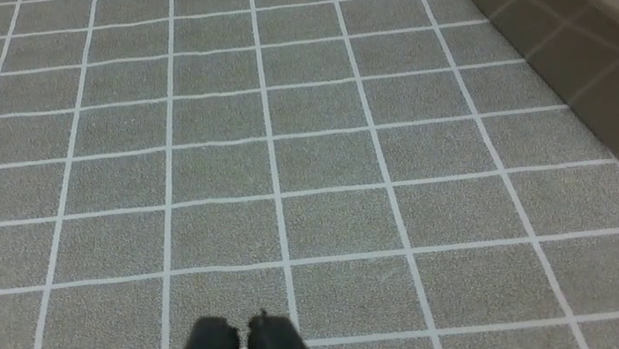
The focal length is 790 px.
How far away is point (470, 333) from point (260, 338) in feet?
0.645

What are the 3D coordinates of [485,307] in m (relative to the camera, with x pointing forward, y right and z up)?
(0.298, 0.063, -0.048)

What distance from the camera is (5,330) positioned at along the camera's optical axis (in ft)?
0.960

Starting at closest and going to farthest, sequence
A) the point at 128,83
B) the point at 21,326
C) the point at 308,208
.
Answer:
the point at 21,326, the point at 308,208, the point at 128,83

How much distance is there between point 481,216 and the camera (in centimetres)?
33.2

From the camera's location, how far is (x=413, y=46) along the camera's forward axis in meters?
0.425

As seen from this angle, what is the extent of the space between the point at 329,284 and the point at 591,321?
0.302ft

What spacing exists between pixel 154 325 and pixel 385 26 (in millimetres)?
225

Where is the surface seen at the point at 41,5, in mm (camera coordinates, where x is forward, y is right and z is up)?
(474, -164, 103)

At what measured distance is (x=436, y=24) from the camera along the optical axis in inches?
17.34

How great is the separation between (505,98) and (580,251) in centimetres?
9.8

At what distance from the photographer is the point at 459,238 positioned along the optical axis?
1.060 feet

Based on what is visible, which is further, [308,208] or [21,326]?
[308,208]

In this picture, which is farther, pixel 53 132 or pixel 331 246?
pixel 53 132

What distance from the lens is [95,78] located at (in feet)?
1.358

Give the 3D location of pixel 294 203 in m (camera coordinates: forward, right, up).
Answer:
(0.340, -0.007, -0.012)

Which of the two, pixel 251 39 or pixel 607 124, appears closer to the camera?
pixel 607 124

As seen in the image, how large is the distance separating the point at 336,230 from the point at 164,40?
17.4 centimetres

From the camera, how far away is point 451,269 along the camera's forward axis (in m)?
0.311

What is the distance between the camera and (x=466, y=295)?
30.2 centimetres

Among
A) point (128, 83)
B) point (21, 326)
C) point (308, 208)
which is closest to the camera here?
point (21, 326)

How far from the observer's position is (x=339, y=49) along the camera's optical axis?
427mm

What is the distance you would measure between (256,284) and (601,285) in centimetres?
12.6
